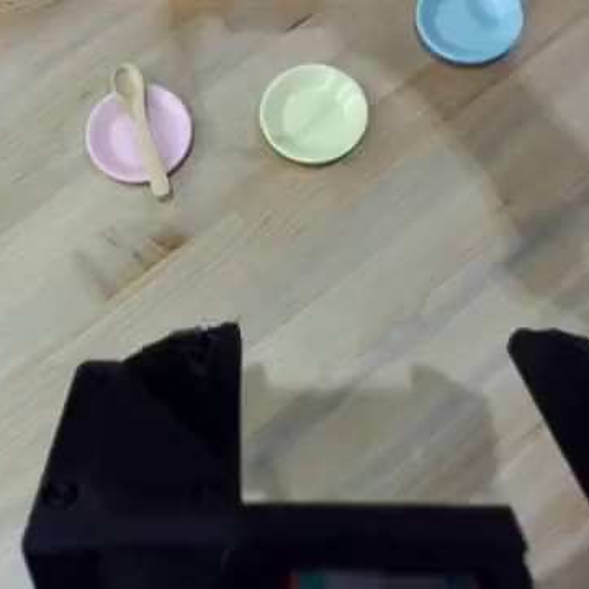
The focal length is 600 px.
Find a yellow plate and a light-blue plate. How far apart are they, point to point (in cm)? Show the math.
Yellow plate: at (314, 100), depth: about 44.8 cm
Light-blue plate: at (470, 30), depth: about 45.2 cm
Offset in the image plane: about 13.1 cm
Depth offset = 45.2 - 44.8 = 0.4 cm
Straight-line distance = sqrt(offset in the image plane^2 + depth offset^2) = sqrt(13.1^2 + 0.4^2) = 13.1 cm
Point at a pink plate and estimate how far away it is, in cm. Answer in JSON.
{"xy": [110, 133], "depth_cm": 45.0}
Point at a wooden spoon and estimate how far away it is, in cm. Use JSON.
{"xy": [128, 82], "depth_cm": 46.2}
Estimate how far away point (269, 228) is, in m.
0.433
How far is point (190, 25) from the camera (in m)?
0.471
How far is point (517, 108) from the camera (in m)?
0.442
